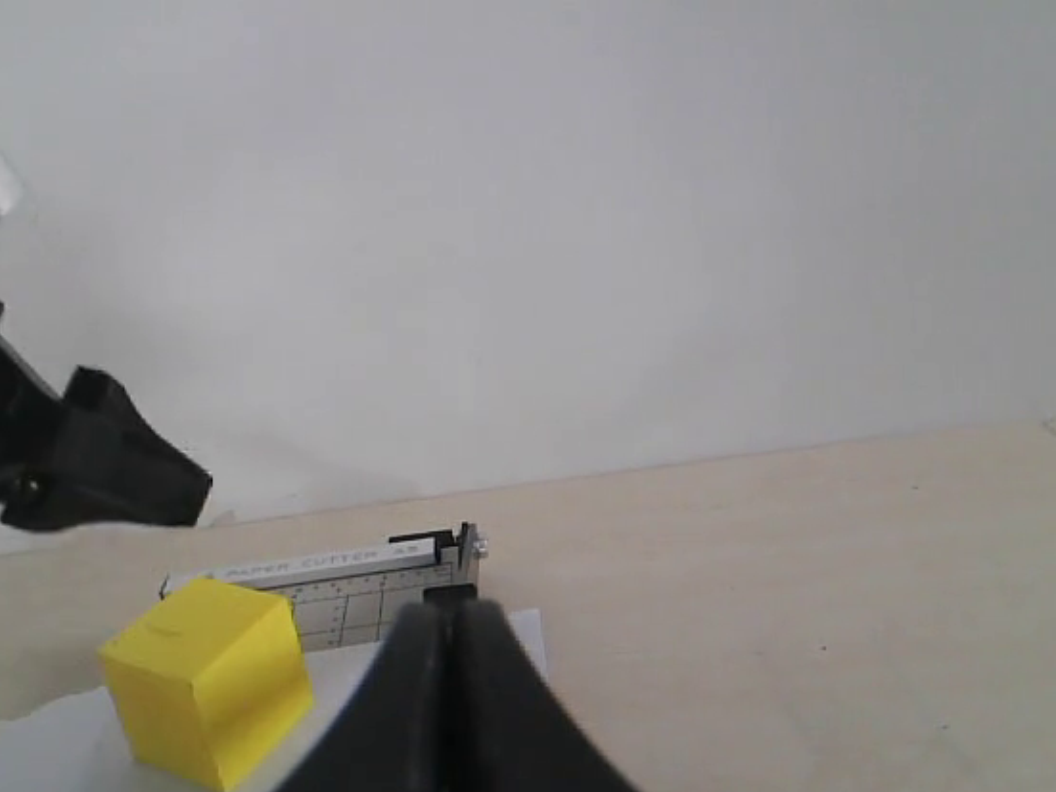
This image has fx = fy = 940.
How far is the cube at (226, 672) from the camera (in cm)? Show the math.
Actual span ~ 9.1 cm
Endpoints: (131, 745), (292, 622)
Apparent span = sqrt((292 - 131)**2 + (745 - 622)**2) = 203 px
Distance = focal length * actual span / apparent span = 940 * 9.1 / 203 = 42.1 cm
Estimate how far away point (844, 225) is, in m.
0.61
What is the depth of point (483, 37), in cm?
57.3
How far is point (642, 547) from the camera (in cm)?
59.9
